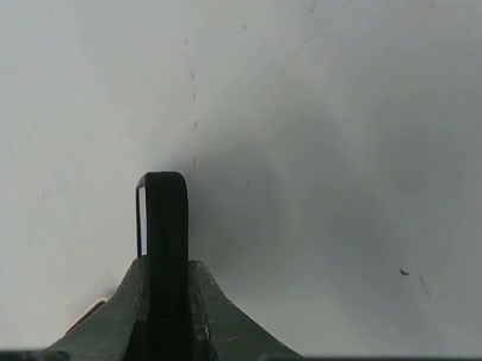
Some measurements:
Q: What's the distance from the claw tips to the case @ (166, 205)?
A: The distance separating the case @ (166, 205) from the fingertips is 22 mm.
